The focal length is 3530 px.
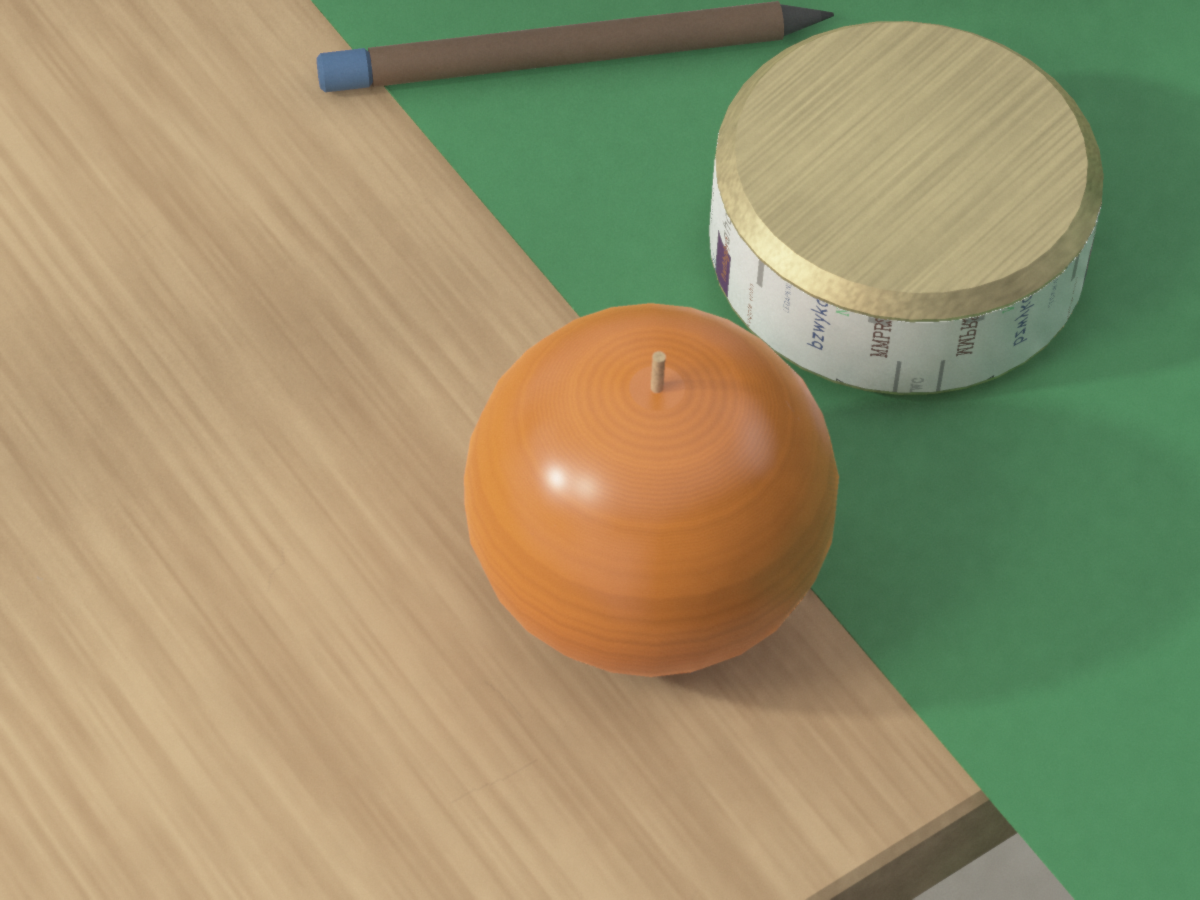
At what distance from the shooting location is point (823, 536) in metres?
0.704

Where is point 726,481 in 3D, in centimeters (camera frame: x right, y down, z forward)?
(2.4, 0.6, 68.3)

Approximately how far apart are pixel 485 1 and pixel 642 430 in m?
0.191

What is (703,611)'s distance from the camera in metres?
0.689

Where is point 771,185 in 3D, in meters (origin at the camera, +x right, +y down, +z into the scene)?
(0.037, -0.057, 0.764)

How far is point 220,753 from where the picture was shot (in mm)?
720

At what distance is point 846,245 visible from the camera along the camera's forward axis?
75.5 centimetres

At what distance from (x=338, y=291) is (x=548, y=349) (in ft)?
0.326

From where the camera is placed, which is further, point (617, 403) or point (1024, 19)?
point (1024, 19)

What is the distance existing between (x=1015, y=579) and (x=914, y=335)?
56 mm

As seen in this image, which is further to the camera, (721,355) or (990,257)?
(990,257)

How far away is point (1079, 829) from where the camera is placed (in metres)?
0.713

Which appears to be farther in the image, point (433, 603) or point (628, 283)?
point (628, 283)

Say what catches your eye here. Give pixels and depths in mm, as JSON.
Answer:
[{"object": "pen", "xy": [562, 45], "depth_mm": 822}]

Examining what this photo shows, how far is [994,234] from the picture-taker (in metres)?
0.757

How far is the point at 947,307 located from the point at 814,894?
0.428 ft

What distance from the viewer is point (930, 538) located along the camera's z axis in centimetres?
75.4

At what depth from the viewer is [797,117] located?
0.775m
